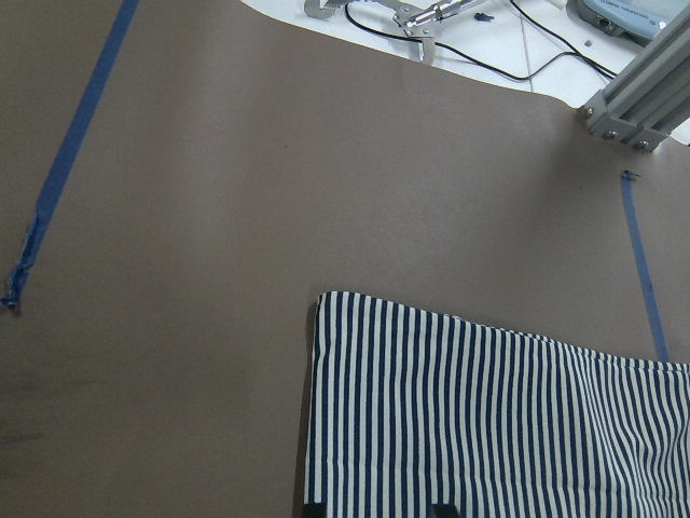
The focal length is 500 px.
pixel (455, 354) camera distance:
0.296 metres
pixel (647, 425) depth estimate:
0.316 metres
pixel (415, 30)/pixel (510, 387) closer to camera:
Pixel (510, 387)
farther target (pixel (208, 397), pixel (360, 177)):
Pixel (360, 177)
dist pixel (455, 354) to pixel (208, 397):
0.141 metres
